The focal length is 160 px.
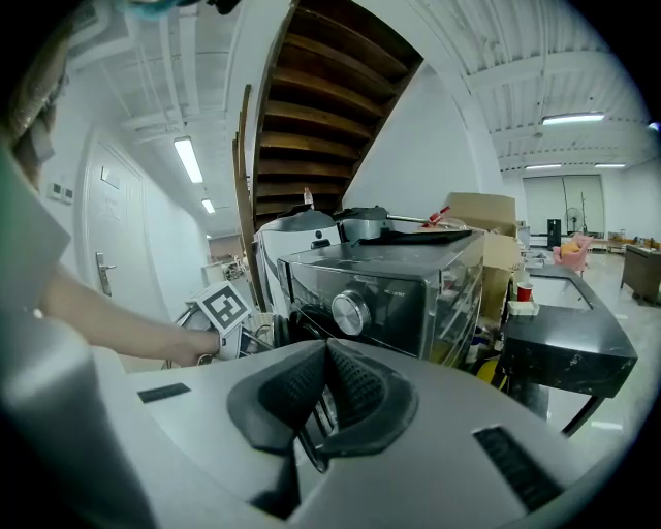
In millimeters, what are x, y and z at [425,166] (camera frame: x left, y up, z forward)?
(-895, 886, 1190)

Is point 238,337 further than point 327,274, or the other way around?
point 327,274

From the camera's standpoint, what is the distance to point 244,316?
0.718 ft

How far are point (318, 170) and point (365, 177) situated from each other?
0.56 metres

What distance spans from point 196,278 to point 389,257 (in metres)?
3.92

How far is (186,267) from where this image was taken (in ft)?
7.99

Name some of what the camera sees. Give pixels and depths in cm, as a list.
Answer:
- machine (382, 294): 17.9 cm

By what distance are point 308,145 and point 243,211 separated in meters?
1.03

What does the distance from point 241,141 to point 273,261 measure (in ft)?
4.63

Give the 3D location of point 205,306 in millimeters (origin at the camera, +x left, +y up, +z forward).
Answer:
(171, -61, 178)

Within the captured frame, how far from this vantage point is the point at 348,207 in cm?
208.3

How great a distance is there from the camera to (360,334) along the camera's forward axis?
0.21m

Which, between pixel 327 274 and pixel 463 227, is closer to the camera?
pixel 327 274

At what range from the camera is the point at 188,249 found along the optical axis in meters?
2.64

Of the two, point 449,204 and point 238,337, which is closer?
point 238,337

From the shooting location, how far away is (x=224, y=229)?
3.60 m

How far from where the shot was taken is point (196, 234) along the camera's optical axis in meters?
3.16

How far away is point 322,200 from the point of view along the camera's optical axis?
2172 millimetres
